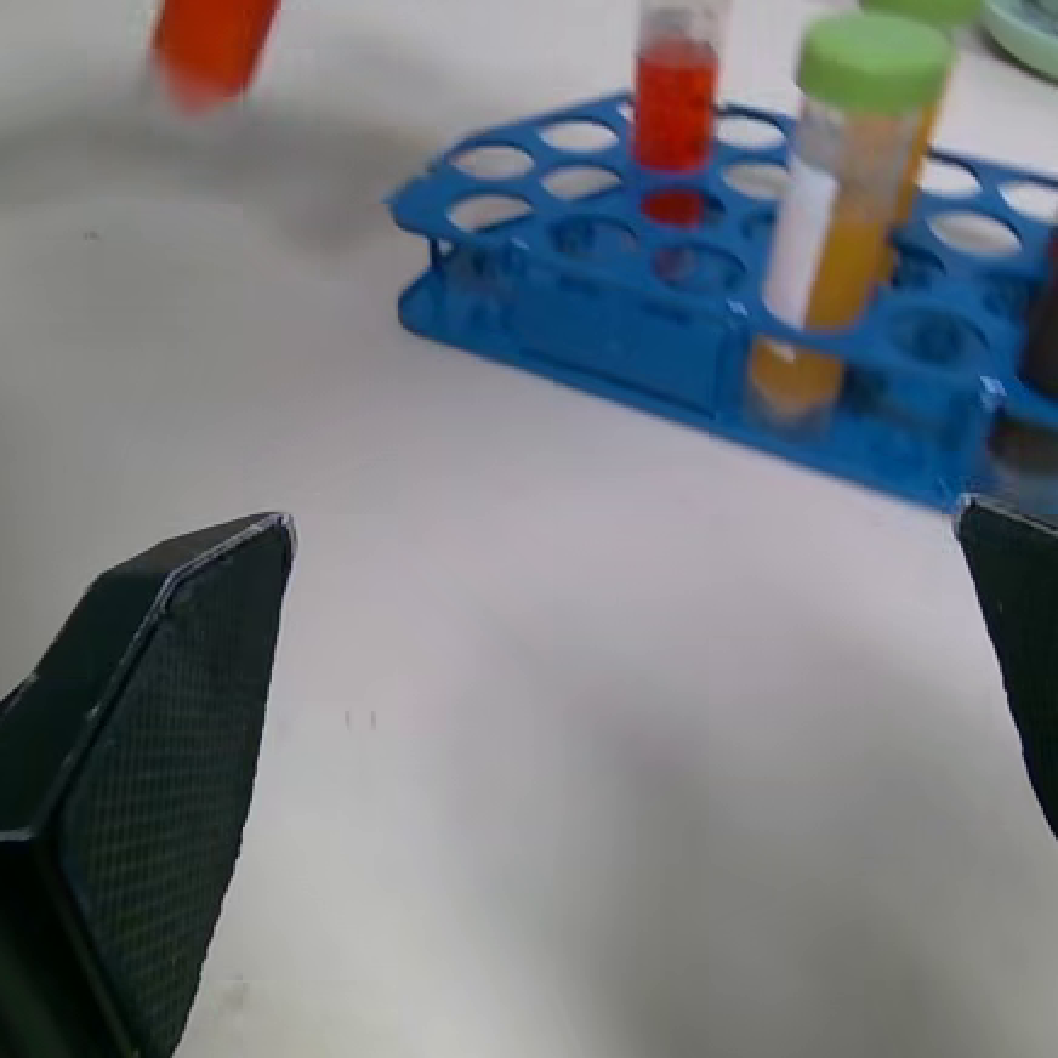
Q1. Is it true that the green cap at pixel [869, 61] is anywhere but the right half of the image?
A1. no

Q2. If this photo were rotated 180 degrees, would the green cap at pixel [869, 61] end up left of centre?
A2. yes

